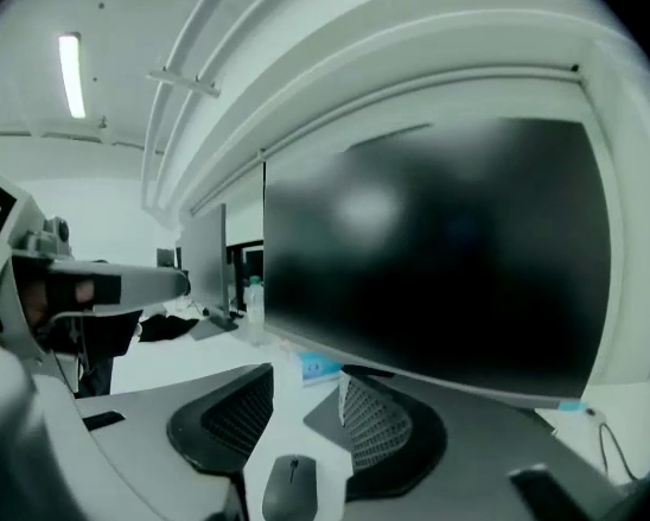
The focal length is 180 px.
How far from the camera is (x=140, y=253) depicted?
6.354ft

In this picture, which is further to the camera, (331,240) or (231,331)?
(231,331)

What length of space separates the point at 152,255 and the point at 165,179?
1.313m

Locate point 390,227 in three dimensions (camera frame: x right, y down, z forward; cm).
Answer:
(8.0, -4.1, 21.5)

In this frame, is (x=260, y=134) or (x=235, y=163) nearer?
(x=260, y=134)

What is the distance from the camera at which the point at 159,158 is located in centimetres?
223.3

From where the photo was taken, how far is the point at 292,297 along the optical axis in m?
0.312

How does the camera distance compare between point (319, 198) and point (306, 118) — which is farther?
point (306, 118)

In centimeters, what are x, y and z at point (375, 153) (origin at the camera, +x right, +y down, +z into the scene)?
(7.0, -14.5, 22.6)

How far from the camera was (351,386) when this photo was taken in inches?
3.37

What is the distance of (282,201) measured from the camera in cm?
33.3

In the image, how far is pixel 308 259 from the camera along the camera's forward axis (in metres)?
0.291

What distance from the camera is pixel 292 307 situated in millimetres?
312

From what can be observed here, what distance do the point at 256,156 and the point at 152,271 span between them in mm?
1331

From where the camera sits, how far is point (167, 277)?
107mm

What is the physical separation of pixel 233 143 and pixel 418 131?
4.045ft

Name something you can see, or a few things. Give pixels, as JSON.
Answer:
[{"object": "dark computer mouse", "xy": [291, 493]}]

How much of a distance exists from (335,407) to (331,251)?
271 mm
